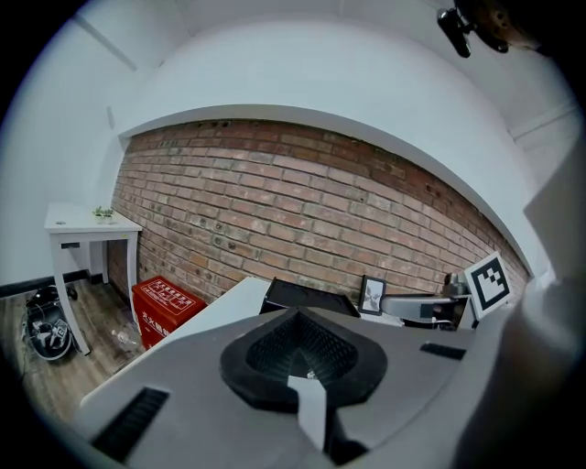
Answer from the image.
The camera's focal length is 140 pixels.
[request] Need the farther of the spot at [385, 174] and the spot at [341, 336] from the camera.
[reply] The spot at [385, 174].
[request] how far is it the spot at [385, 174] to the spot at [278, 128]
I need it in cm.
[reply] 52.1 cm.
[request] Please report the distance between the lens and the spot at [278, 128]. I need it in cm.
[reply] 54.1 cm.
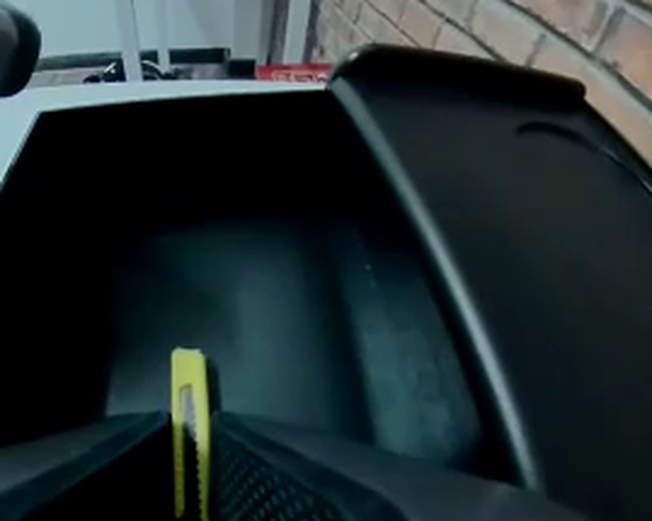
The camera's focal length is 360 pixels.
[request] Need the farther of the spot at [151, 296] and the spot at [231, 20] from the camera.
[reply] The spot at [231, 20].
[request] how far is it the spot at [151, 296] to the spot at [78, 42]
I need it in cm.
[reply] 203.1 cm.
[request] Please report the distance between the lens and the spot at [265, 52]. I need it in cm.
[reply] 165.7 cm.
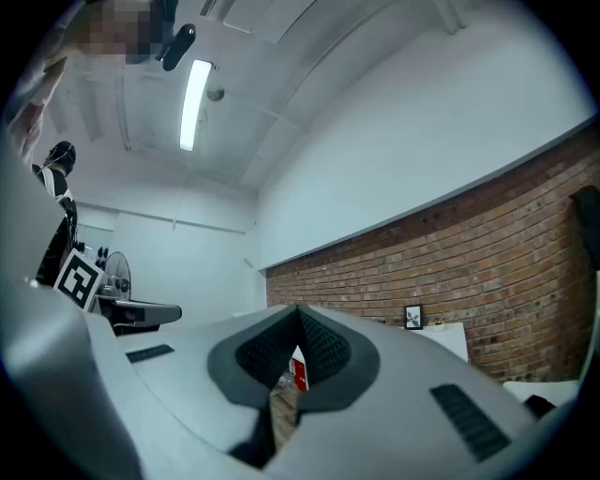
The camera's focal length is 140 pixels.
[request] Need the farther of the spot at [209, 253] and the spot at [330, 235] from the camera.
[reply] The spot at [209, 253].
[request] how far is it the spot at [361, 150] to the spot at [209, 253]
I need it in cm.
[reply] 239.4 cm.
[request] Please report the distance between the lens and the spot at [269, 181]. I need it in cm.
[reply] 250.2 cm.
